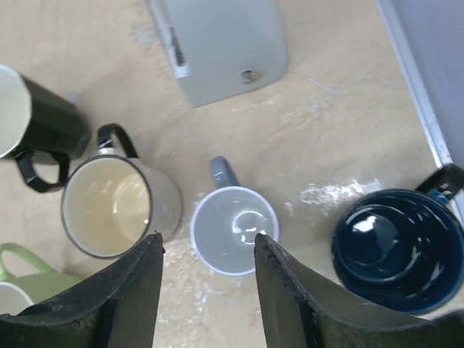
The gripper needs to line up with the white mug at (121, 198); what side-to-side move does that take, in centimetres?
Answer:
Best guess: 9.4 centimetres to the left.
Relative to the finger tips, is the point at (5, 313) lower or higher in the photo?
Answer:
In the photo, the point at (5, 313) appears lower than the finger tips.
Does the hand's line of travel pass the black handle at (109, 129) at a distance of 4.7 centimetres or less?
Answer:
No
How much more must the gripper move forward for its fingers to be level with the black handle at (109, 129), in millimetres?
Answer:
Approx. 184 millimetres.
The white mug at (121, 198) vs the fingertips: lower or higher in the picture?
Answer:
The white mug at (121, 198) is higher in the picture.
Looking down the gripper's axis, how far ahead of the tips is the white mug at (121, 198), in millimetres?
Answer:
Around 187 millimetres forward.
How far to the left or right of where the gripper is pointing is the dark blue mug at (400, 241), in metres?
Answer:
0.175 metres to the right or so.
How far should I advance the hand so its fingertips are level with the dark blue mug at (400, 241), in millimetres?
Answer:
Still 111 millimetres.
